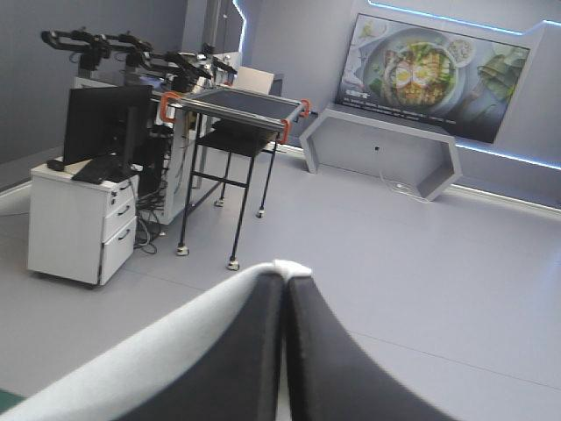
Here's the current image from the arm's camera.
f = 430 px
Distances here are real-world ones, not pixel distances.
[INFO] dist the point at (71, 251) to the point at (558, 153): 4.61m
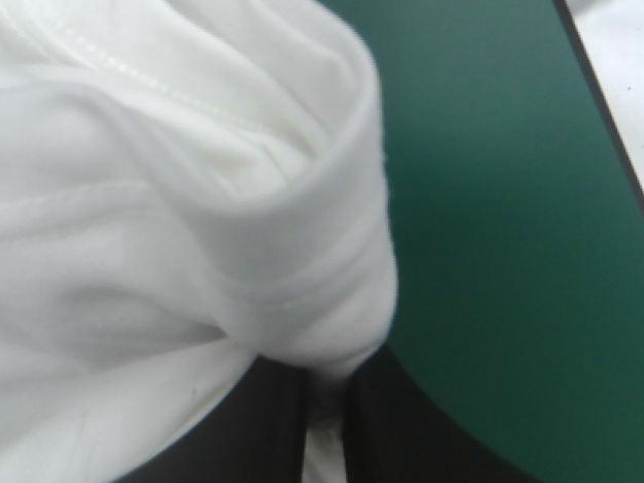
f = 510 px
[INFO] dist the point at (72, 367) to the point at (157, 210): 0.05m
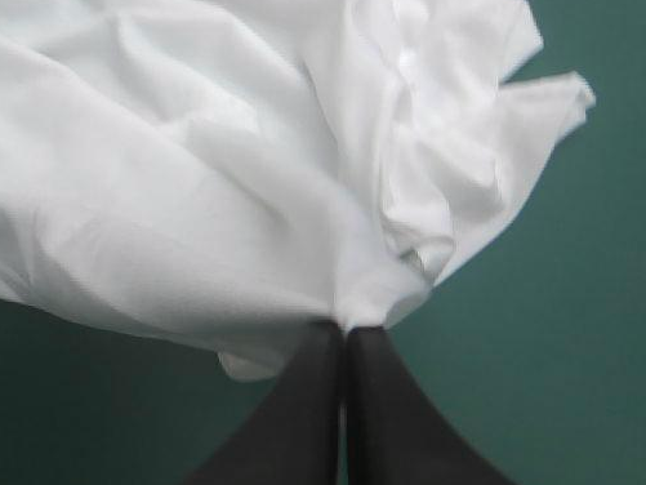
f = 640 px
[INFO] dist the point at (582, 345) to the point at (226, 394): 0.17m
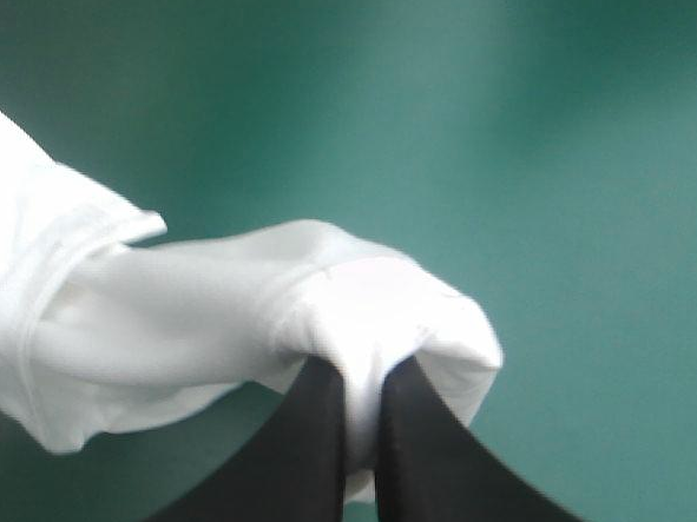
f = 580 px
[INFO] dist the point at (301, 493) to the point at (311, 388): 0.03m
